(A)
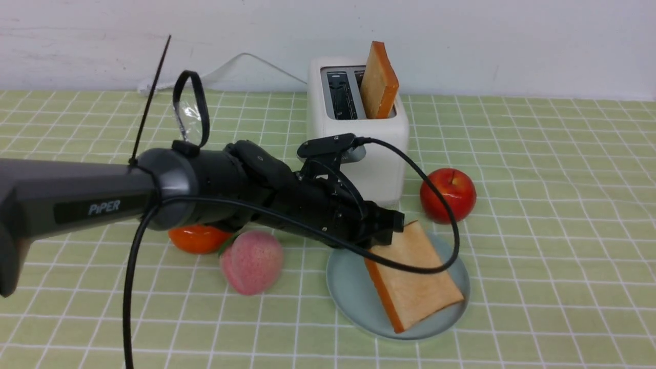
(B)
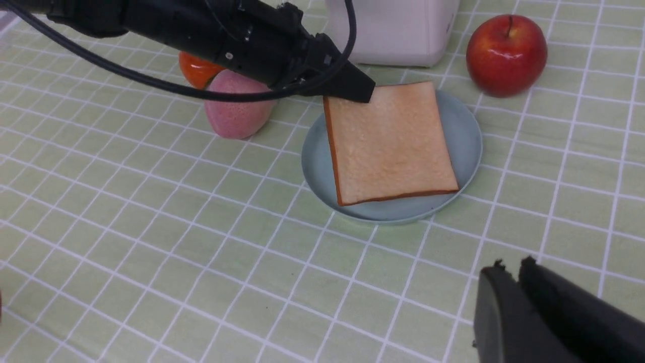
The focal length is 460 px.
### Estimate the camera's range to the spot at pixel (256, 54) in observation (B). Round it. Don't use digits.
Thirty-nine centimetres.

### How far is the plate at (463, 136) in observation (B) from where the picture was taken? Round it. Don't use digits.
Forty-seven centimetres.

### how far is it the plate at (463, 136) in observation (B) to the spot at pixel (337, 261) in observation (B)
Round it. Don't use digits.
Eighteen centimetres.

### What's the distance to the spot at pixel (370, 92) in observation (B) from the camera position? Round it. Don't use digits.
Forty-eight centimetres.

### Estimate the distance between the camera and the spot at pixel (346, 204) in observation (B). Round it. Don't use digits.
Forty-five centimetres.

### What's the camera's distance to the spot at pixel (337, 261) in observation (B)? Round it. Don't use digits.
Forty-three centimetres.

